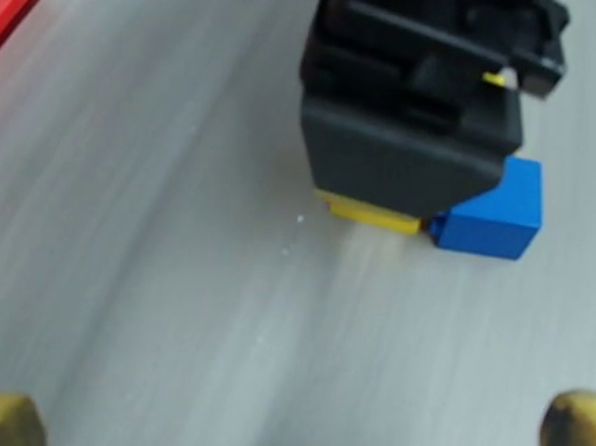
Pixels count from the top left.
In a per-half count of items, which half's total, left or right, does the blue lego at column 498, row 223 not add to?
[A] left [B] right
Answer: A
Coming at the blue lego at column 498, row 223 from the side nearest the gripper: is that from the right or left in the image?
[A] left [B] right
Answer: A
